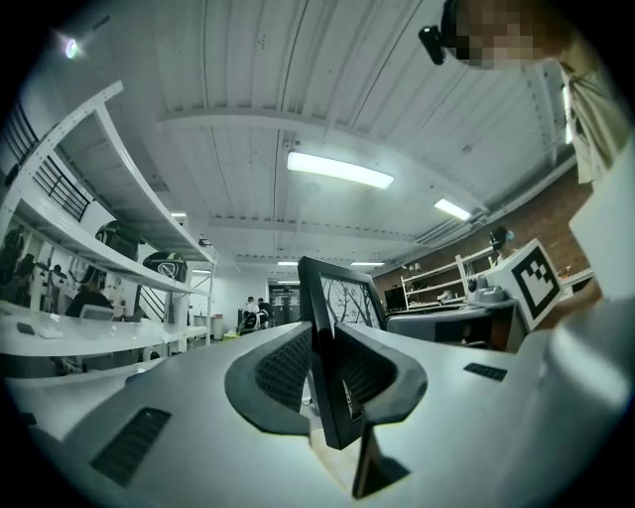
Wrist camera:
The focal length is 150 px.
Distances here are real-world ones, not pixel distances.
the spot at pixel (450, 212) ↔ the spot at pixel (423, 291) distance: 8.8 ft
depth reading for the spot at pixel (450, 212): 6.9 ft
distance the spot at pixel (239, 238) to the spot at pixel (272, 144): 8.4 ft
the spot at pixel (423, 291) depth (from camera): 12.8 ft
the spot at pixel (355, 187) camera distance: 7.1 ft
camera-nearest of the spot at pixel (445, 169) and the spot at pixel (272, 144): the spot at pixel (272, 144)
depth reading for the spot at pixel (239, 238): 11.1 ft
